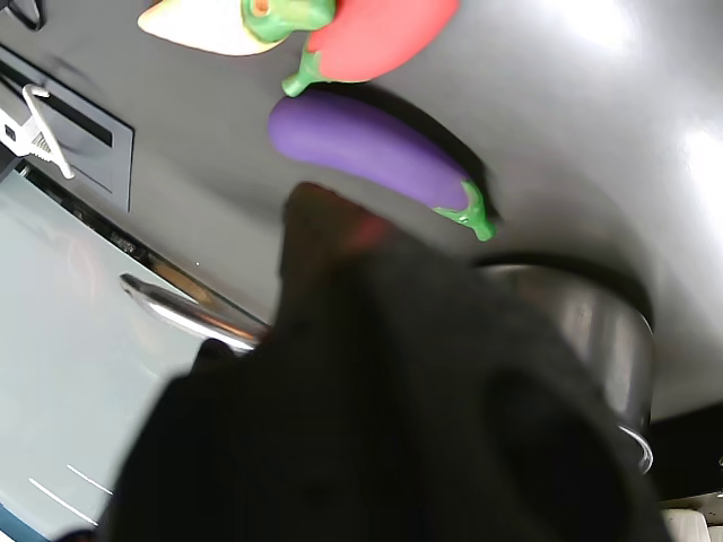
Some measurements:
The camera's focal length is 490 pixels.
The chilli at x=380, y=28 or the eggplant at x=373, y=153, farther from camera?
The eggplant is deeper.
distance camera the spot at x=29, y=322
Roughly 17.7 in from the viewpoint.
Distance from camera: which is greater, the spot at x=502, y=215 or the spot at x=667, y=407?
The spot at x=667, y=407 is deeper.
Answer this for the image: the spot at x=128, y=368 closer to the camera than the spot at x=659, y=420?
No
